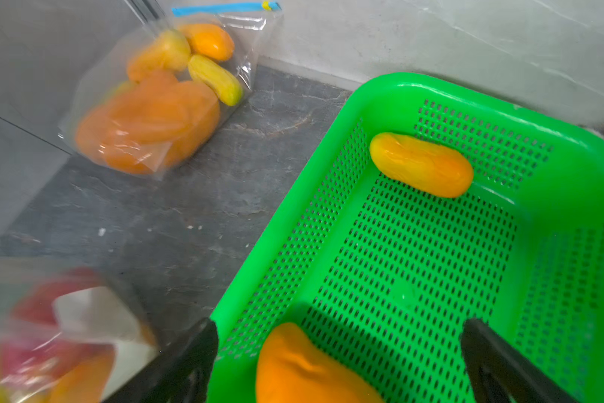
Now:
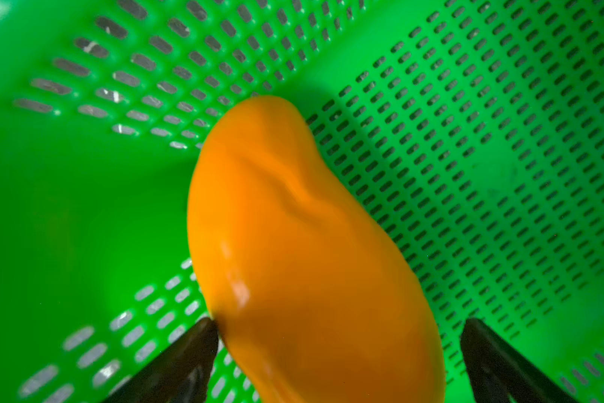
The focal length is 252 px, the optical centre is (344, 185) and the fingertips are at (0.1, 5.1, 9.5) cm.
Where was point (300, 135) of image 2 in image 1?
[298, 339]
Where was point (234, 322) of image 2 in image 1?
out of view
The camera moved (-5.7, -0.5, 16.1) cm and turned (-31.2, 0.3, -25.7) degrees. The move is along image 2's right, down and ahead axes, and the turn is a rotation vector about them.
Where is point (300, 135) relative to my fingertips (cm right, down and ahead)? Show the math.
Match in image 1: (298, 339)
Lens distortion: small, but non-square pixels can throw off triangulation
Estimated depth ≈ 11.3 cm
Right of the camera = (x - centre x) * depth / focal length = (300 - 344) * 11.3 / 252 = -2.0 cm
Down from the camera = (y - centre y) * depth / focal length = (135 - 185) * 11.3 / 252 = -2.2 cm
Offset = (right, down, depth) - fingertips = (-2.0, -2.2, 11.3) - (0.1, 5.1, 9.5) = (-2.1, -7.3, 1.8) cm
Between the fingers? no
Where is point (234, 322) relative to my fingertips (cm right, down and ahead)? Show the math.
Match in image 1: out of view, so can't triangulate
Estimated depth ≈ 8.9 cm
Right of the camera ≈ -3.9 cm
Down from the camera ≈ 4.5 cm
Offset = (right, down, depth) - fingertips = (-3.9, 4.5, 8.9) - (0.1, 5.1, 9.5) = (-4.0, -0.6, -0.6) cm
Between the fingers? maybe
